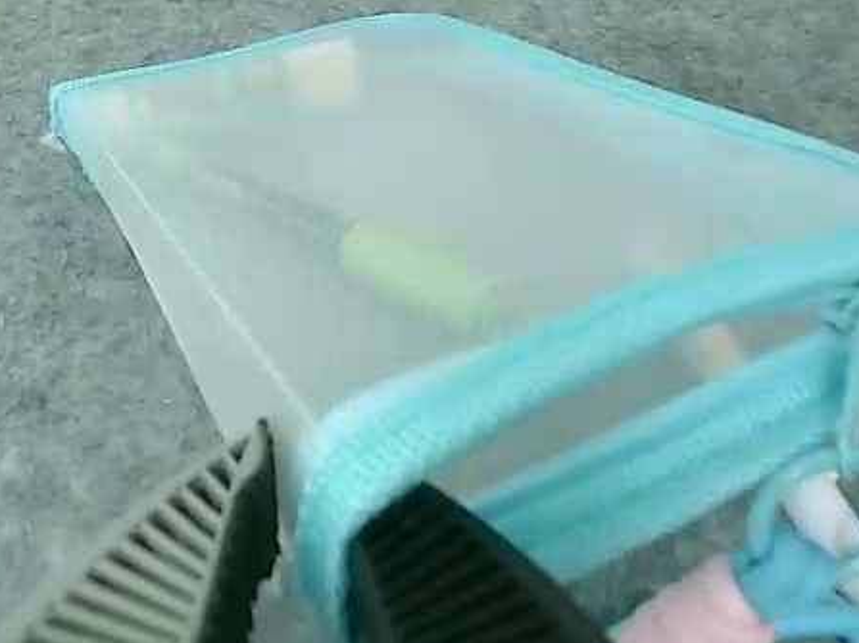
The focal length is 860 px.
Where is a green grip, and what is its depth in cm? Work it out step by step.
Pixel: (414, 269)
Edge pixels: (344, 240), (494, 306)
Size in the image = √((494 - 344)² + (306 - 240)²) = 164 px
Real size ≈ 3.9 cm
Distance = focal length · real size / size in the image = 860 · 3.9 / 164 = 20.5 cm
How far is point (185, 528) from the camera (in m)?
0.101
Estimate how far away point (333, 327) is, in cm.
18.1
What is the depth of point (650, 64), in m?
0.296
